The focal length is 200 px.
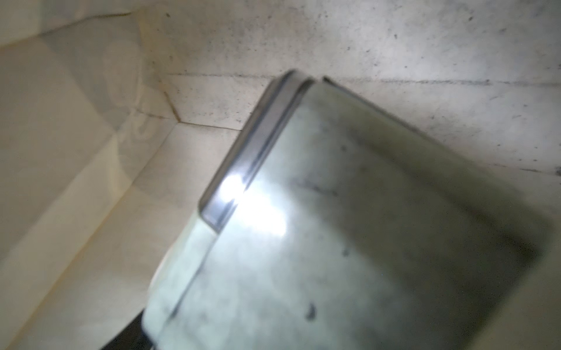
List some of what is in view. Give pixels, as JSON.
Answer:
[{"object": "pencil sharpener", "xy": [349, 227]}]

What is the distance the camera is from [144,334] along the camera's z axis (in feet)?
0.218

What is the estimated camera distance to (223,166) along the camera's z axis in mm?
66
